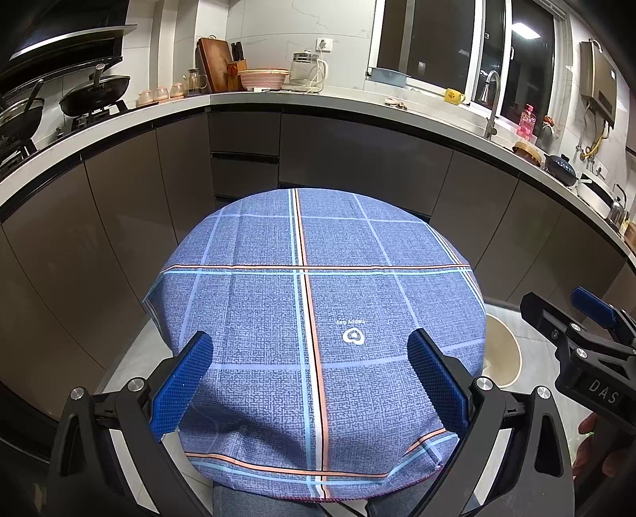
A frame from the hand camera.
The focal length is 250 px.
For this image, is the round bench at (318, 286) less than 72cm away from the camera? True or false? true
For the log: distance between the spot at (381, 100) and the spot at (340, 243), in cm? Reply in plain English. The actual distance between the spot at (381, 100) and the spot at (340, 243) is close to 113.8cm.
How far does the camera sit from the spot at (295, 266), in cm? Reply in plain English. From where the picture was taken, the spot at (295, 266) is about 38.6cm away.
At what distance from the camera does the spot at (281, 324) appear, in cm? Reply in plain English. Measured from the camera, the spot at (281, 324) is 30.3cm away.
